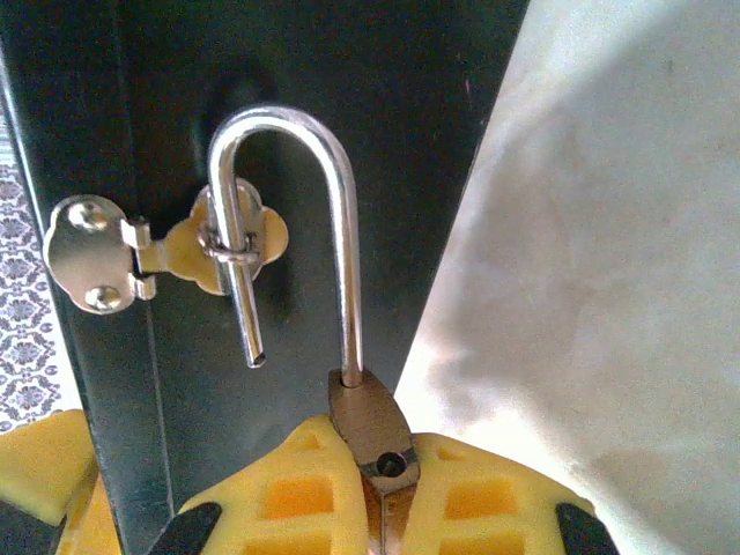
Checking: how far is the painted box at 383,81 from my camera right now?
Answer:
It's 3.2 inches away.
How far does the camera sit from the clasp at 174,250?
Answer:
It's roughly 3.1 inches from the lens.
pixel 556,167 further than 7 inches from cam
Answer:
Nope.
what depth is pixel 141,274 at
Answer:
The depth is 3.2 inches.
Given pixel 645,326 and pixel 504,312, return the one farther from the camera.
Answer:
Pixel 504,312 is deeper.
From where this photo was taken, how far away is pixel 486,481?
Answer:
2.8 inches from the camera.
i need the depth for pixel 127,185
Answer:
Looks like 2.9 inches.
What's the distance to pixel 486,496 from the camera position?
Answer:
It's 2.9 inches away.
